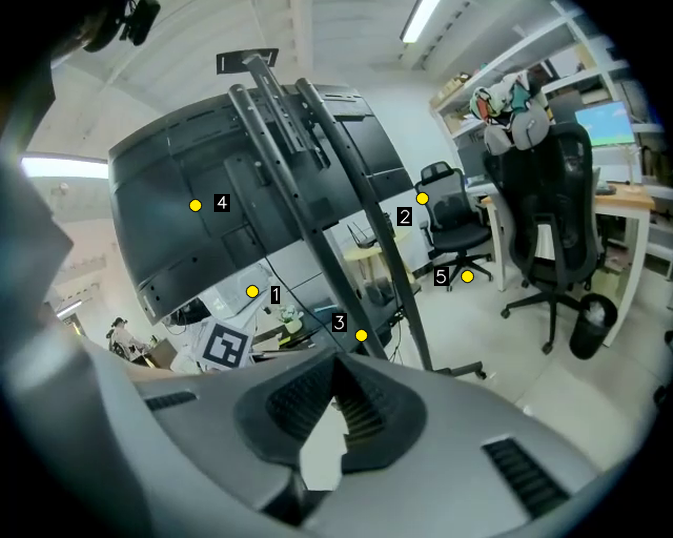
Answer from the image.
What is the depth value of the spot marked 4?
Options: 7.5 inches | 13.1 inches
13.1 inches
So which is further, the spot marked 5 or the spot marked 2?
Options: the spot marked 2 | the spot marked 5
the spot marked 2
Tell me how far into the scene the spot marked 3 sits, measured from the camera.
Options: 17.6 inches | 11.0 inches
17.6 inches
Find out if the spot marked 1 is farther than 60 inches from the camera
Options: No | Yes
No
